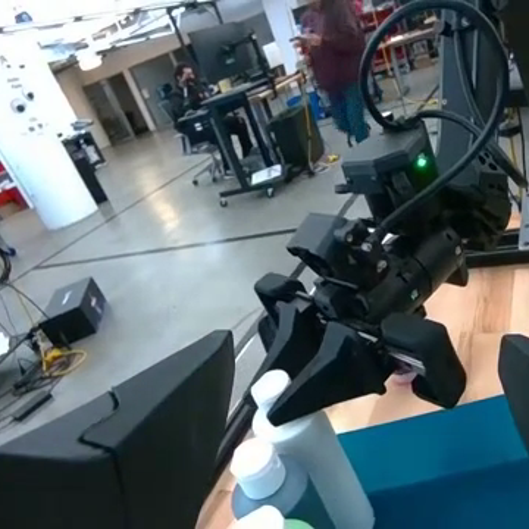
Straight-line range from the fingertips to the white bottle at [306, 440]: 228 millimetres.
